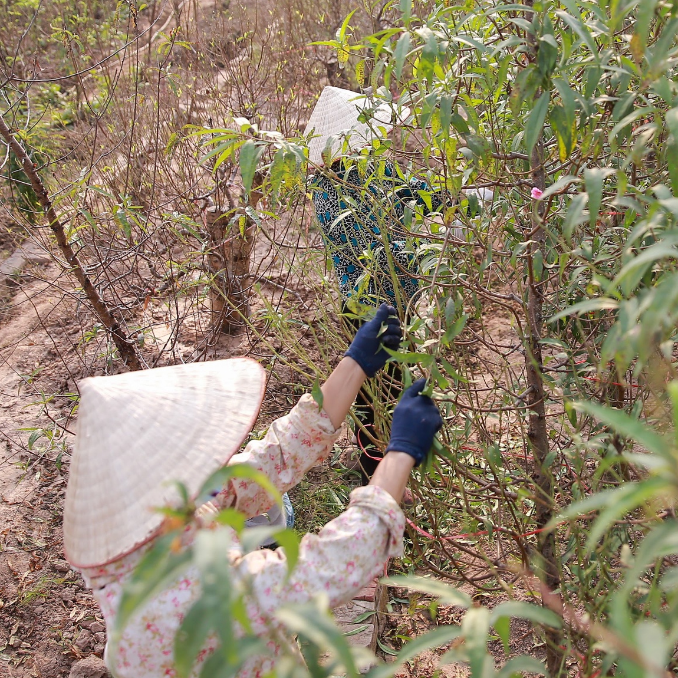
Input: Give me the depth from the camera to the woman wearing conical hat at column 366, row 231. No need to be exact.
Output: About 339 cm from the camera.
